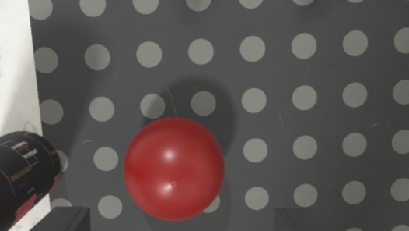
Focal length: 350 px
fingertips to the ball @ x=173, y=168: 0.081m
